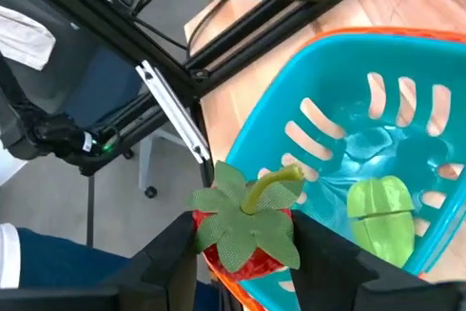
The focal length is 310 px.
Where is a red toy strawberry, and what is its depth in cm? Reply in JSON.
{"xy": [242, 220], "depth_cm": 9.2}
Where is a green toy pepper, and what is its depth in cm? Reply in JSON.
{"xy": [379, 204], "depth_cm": 23.9}
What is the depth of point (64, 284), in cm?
68.3
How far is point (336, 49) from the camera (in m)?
0.260
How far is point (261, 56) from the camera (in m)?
0.428
